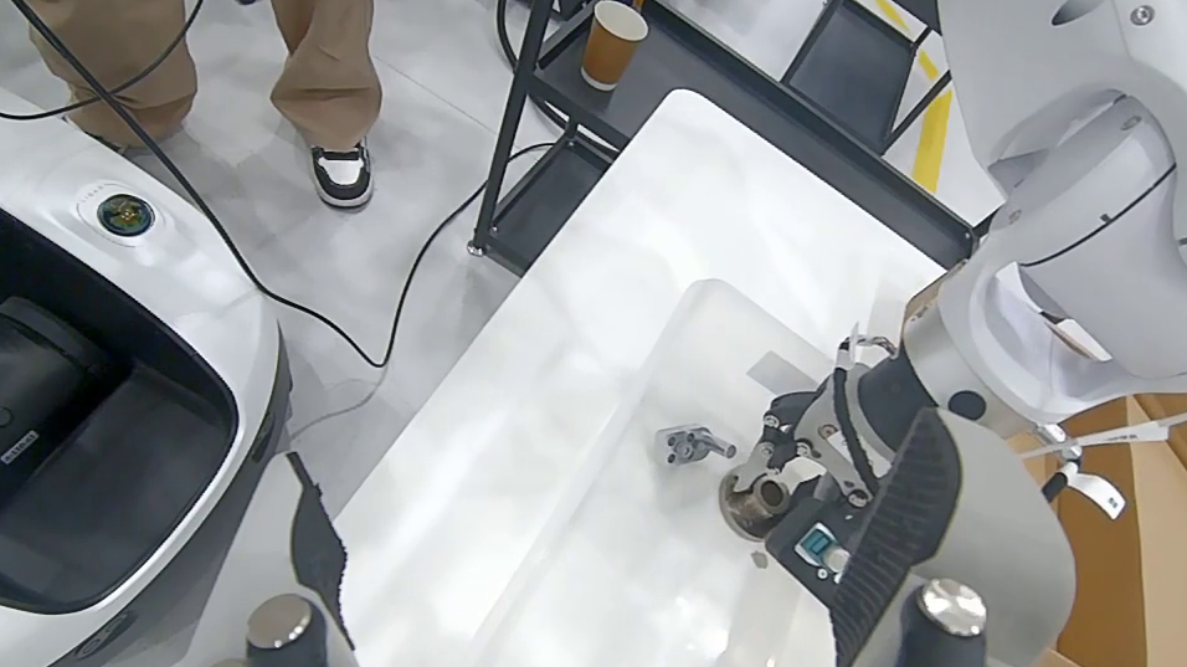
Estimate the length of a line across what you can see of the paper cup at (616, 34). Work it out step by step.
Real span ≈ 10.7 cm
Endpoints: (604, 90), (624, 4)
Apparent span = √((624 − 604)² + (90 − 4)²) = 88 px
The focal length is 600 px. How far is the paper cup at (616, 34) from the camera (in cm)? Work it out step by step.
Depth = focal length × real span / apparent span = 600 × 10.7 / 88 = 73.0 cm
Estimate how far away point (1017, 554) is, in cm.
7.7
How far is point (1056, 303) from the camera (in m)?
0.225
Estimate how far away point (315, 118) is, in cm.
92.6
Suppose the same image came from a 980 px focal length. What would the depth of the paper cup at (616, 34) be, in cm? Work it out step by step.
Depth = focal length × real span / apparent span = 980 × 10.7 / 88 = 119.2 cm
